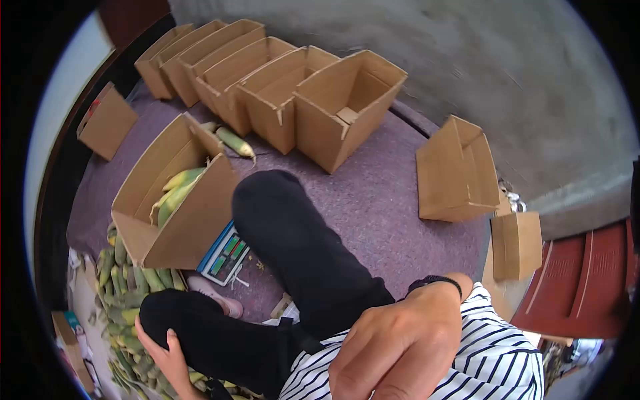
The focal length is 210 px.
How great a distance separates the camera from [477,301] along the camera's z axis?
0.715 feet

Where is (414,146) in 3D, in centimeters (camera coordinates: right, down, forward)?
(37.2, -28.9, 87.9)

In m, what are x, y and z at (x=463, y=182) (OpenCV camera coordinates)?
(0.504, -0.100, 0.690)

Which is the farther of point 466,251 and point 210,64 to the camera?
point 466,251

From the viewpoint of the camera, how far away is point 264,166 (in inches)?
29.49

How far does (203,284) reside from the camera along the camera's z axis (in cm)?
60.2

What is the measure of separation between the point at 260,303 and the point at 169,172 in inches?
21.14

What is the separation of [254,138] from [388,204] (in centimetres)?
61.5

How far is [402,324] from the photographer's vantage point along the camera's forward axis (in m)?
0.093

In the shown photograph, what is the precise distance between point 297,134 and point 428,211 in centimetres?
58.5

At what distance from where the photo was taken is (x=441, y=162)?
0.723m

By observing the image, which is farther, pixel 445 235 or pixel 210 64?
pixel 445 235

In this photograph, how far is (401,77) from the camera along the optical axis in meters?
0.581

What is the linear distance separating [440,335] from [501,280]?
110.6 cm

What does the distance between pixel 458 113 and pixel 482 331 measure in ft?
2.887

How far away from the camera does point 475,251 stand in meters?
0.799

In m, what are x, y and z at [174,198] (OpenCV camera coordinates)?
(-0.394, -0.024, 0.388)

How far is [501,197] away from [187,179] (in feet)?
4.901

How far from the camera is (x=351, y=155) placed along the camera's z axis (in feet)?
2.727

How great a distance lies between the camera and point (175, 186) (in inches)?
17.80
